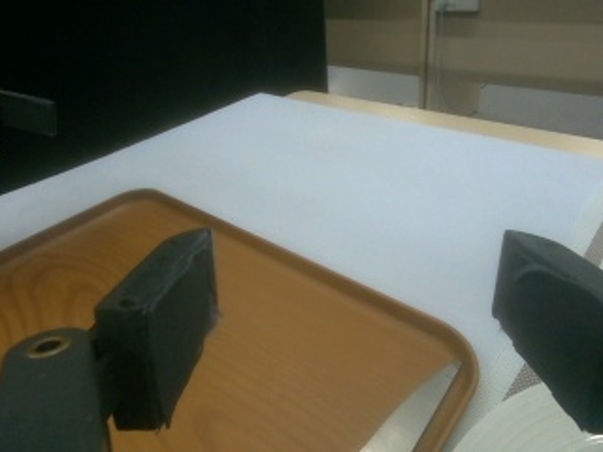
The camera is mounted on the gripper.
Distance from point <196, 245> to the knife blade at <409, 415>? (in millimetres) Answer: The knife blade at <409, 415> and point <196, 245> are 170 mm apart.
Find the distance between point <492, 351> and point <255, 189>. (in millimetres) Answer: From point <492, 351> to point <255, 189> it is 281 mm.
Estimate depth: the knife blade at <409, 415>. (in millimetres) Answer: The knife blade at <409, 415> has a depth from the camera of 207 mm.
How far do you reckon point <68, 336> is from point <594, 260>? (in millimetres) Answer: The estimated distance from point <594, 260> to point <68, 336> is 332 mm.
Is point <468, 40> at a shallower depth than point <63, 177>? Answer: No
